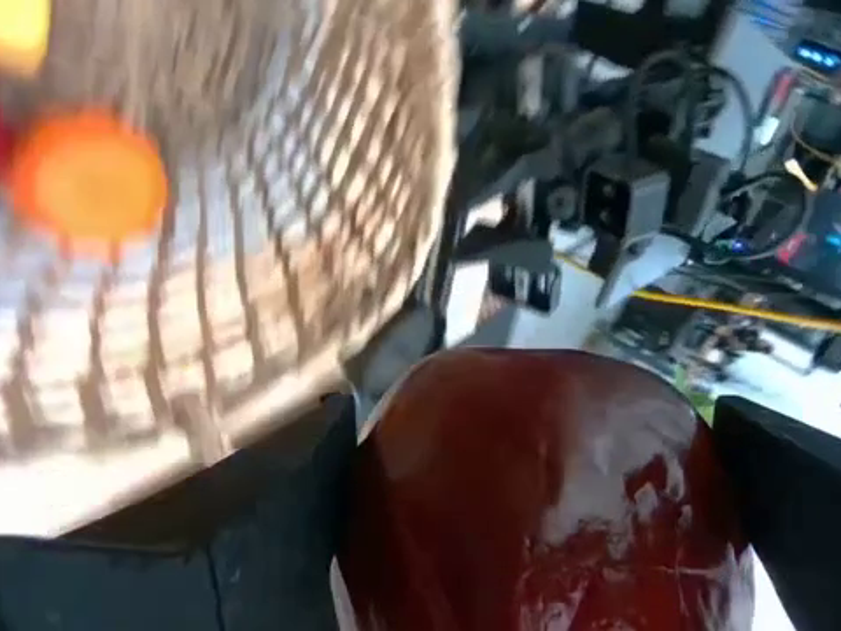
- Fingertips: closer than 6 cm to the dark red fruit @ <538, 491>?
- yes
